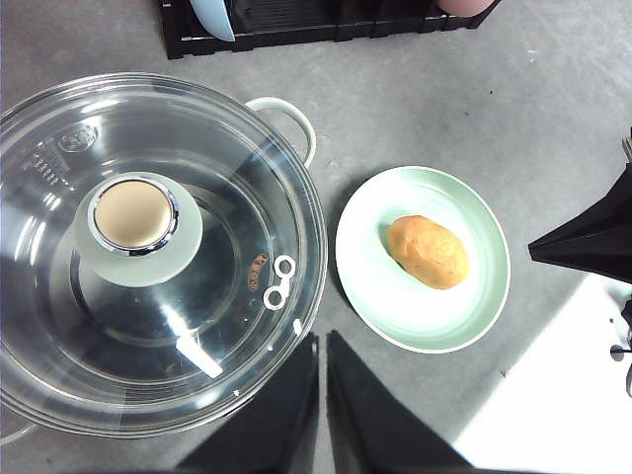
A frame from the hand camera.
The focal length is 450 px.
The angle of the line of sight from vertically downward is 20°.
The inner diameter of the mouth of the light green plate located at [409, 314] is 19.6 cm.
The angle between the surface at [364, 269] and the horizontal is 3°.
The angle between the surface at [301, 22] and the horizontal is 14°.
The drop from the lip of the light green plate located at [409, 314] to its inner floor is 2.2 cm.
